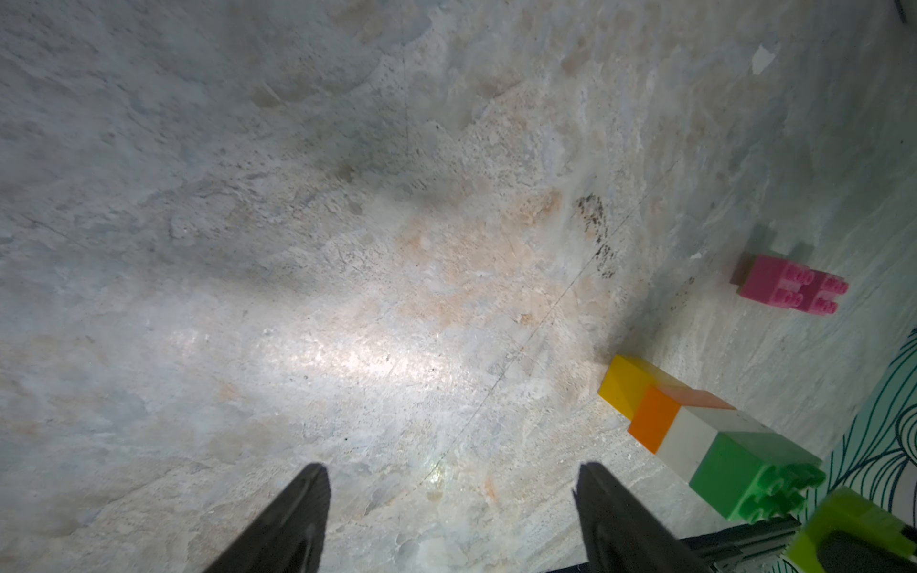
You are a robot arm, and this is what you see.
gripper lateral delta to the pink brick at x=778, y=277: Right: 231 millimetres
range to the yellow brick at x=632, y=375 from gripper tips: 170 millimetres
fingertip plane to the pink brick at x=778, y=277: 145 millimetres
